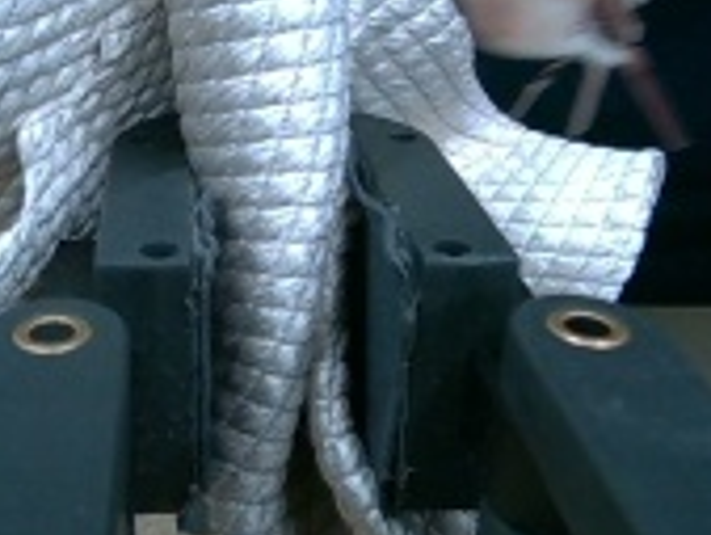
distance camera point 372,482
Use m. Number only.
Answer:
0.090
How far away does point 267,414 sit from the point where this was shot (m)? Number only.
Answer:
0.090
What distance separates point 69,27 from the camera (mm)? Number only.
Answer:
91
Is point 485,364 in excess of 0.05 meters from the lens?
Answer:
yes
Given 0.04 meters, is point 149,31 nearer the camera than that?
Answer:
no
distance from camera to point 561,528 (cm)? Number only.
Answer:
7.5
